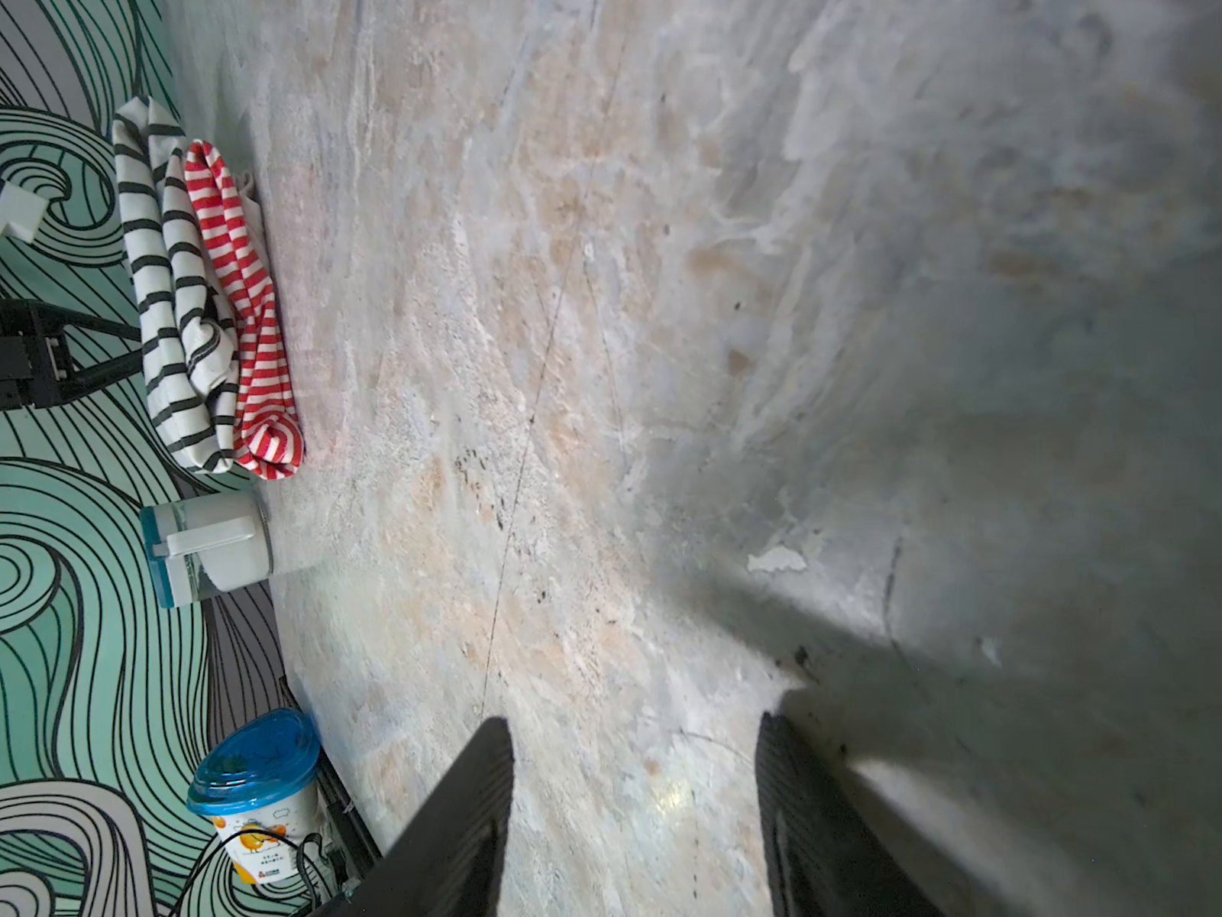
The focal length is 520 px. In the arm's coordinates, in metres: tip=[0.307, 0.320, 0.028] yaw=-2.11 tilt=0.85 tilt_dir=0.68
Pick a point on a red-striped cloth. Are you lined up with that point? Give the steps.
Red-striped cloth: at (268, 428)
Going straight down, the gripper lands at: (697, 691)
Gap right in the picture ≈ -0.305 m
Gap up in the picture ≈ 0.020 m
Picture right, in the arm's axes = (cos(yaw), sin(yaw)) = (cos(-2.11), sin(-2.11)) = (-0.513, -0.858)
Picture up, in the arm's axes = (-sin(yaw), cos(yaw)) = (0.858, -0.513)
Move = gap right × picture right + gap up × picture up = -0.305 × (-0.513, -0.858) + 0.020 × (0.858, -0.513) = (0.174, 0.251) m
Target = tip + move = (0.307, 0.320) + (0.174, 0.251) = (0.481, 0.571) m
Length of the move = √(0.174² + 0.251²) = 0.305 m
Lined up (within 0.02 m)? 0.305 ≥ 0.02, so no
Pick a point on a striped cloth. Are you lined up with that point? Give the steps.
Striped cloth: at (186, 322)
Going straight down, the gripper lands at: (697, 691)
Gap right in the picture ≈ -0.314 m
Gap up in the picture ≈ 0.078 m
Picture right, in the arm's axes = (cos(yaw), sin(yaw)) = (cos(-2.11), sin(-2.11)) = (-0.513, -0.858)
Picture up, in the arm's axes = (-sin(yaw), cos(yaw)) = (0.858, -0.513)
Move = gap right × picture right + gap up × picture up = -0.314 × (-0.513, -0.858) + 0.078 × (0.858, -0.513) = (0.228, 0.229) m
Target = tip + move = (0.307, 0.320) + (0.228, 0.229) = (0.535, 0.549) m
Length of the move = √(0.228² + 0.229²) = 0.323 m
Lined up (within 0.02 m)? 0.323 ≥ 0.02, so no
